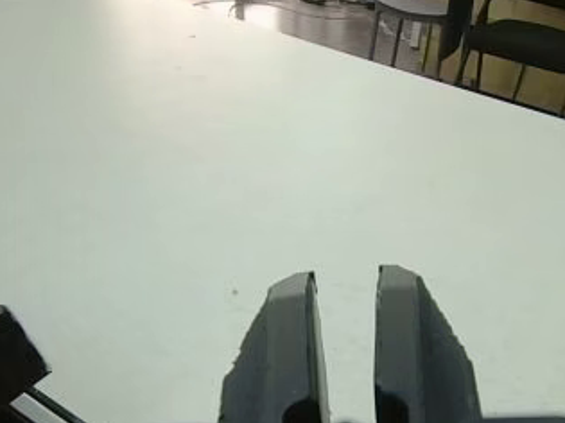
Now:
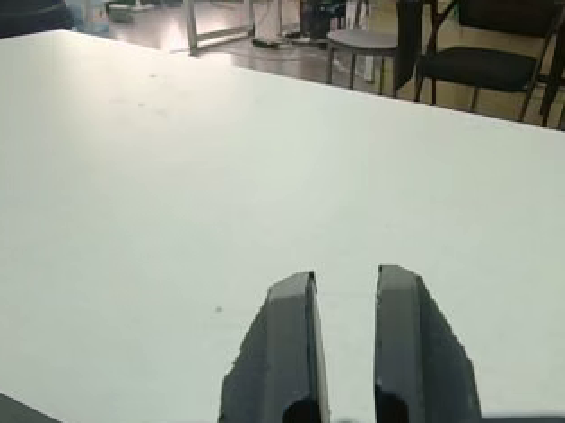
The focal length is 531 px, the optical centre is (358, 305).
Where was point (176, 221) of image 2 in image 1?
[203, 196]
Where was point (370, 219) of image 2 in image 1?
[393, 210]
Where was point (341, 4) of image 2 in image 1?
out of view
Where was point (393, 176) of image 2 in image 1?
[422, 166]
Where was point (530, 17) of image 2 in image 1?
out of view
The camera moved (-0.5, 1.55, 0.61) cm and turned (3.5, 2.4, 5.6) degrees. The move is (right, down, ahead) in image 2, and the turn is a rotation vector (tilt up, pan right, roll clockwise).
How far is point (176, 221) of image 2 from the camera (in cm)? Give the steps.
Same point in image 1: (203, 196)
Lens distortion: small
Corrected for the turn = (203, 196) rotated by (-3.5, -2.4, -5.6) degrees = (172, 245)
Shift in y = 245 - 221 = 24 px
Pixels from centre = 245 - 305 = -60 px
Depth = (focal length * move down - pixels from centre * move ahead) / shift = (531 * 1.55 - (-60) * 0.61) / 24 = (823.05 - (-36.6)) / 24 = 859.65 / 24 = 35.8 cm
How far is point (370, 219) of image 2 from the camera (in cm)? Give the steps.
Same point in image 1: (393, 210)
Lens distortion: small
Corrected for the turn = (393, 210) rotated by (-3.5, -2.4, -5.6) degrees = (363, 241)
Shift in y = 241 - 219 = 22 px
Pixels from centre = 241 - 305 = -64 px
Depth = (focal length * move down - pixels from centre * move ahead) / shift = (531 * 1.55 - (-64) * 0.61) / 22 = (823.05 - (-39.04)) / 22 = 862.09 / 22 = 39.2 cm
